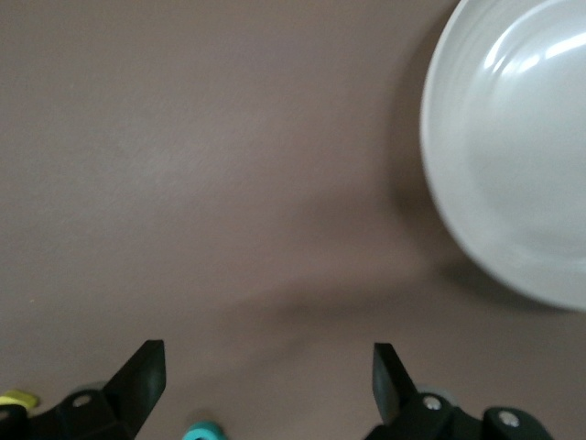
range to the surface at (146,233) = 223 millimeters
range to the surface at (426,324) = 218 millimeters
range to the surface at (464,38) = 180 millimeters
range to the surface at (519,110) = 193 millimeters
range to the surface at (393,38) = 198 millimeters
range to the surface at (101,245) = 226 millimeters
